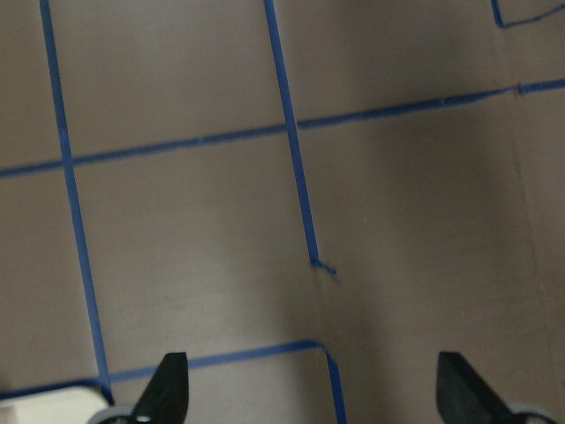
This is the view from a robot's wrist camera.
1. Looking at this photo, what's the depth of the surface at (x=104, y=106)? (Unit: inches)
17.1in.
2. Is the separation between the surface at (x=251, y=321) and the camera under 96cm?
Yes.
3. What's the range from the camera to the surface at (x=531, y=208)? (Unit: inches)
17.7in.
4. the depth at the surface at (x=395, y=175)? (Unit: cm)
44.3cm.
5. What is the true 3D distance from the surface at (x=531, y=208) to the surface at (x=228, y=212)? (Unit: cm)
33.3cm.
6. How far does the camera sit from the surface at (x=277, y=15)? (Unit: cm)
42.8cm.
